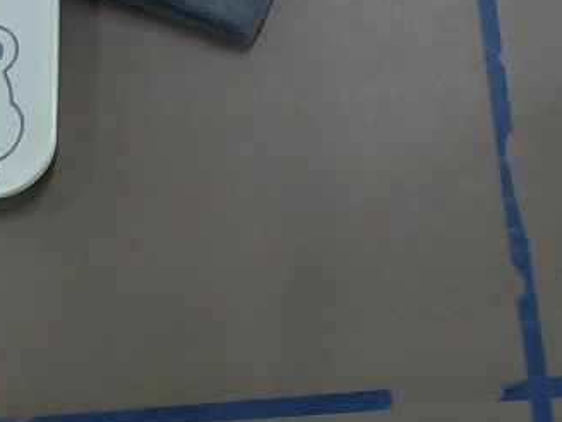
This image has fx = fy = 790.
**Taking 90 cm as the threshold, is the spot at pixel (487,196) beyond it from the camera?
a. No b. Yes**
a. No

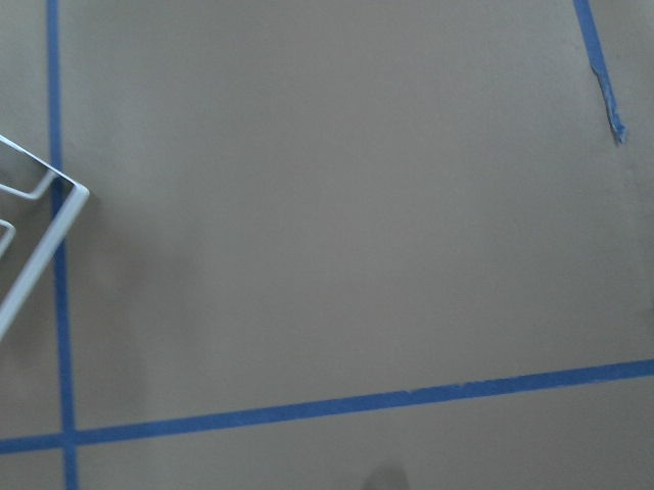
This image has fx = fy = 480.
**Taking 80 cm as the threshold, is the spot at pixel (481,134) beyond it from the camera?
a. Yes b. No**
b. No

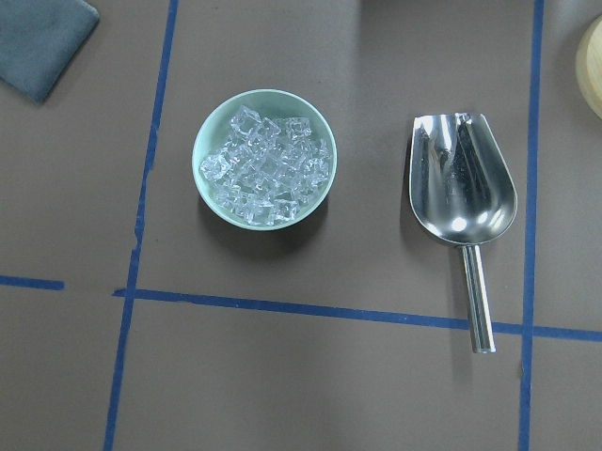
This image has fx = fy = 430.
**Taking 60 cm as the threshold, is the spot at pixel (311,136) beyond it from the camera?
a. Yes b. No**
b. No

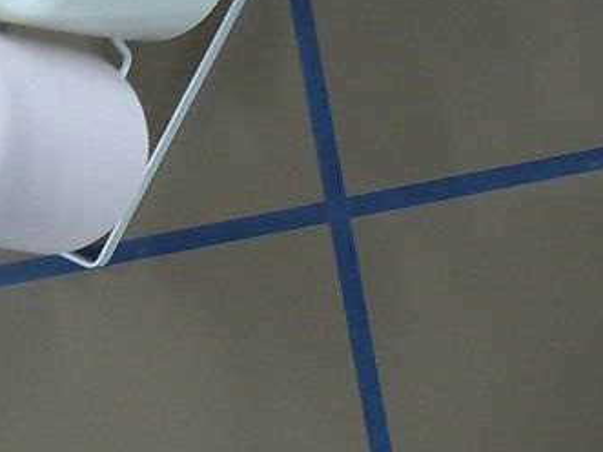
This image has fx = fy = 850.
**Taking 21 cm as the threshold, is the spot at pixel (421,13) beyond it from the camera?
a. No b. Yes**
b. Yes

